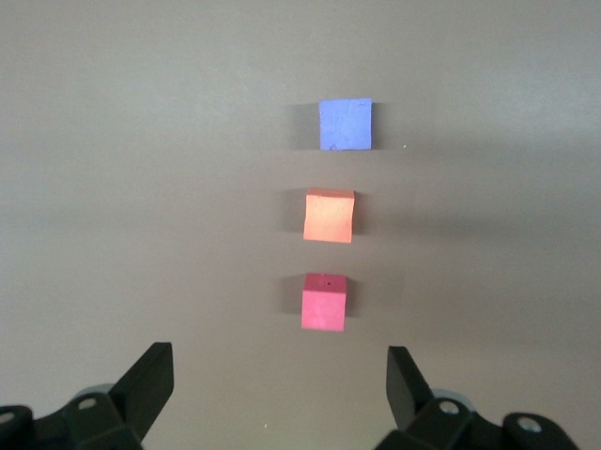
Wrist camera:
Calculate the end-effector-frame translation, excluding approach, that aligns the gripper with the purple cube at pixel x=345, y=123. 59 mm to the right / 164 mm up
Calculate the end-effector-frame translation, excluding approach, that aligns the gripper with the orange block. 44 mm to the right / 52 mm up
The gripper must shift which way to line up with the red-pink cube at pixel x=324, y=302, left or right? right
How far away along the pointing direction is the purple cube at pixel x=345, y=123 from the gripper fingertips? 285 mm
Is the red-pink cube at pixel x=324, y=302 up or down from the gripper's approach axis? down
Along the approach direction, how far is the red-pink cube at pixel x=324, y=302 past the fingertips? 336 mm
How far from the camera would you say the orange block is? 470 mm
